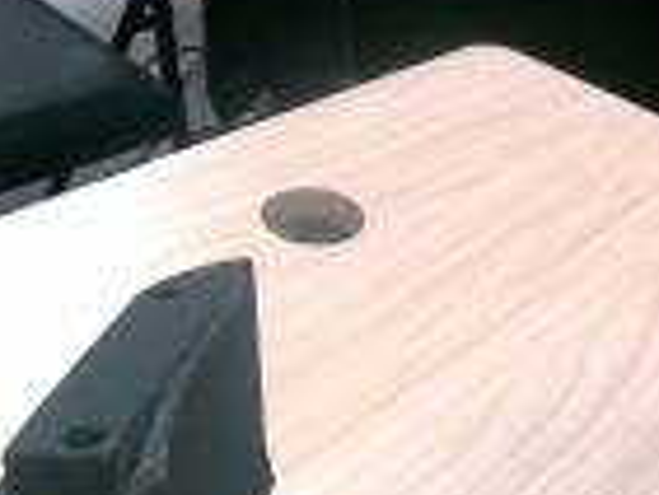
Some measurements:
**Question:** Estimate how far from the lens point (161, 21) is.
**Answer:** 1.137 meters.

**Question:** If I drew a straight line from point (287, 399) to point (161, 21), how long would it be?
**Answer:** 0.823 meters.

**Question:** Quick check: how far is point (236, 39) from point (63, 305)?
**Answer:** 1.265 meters.

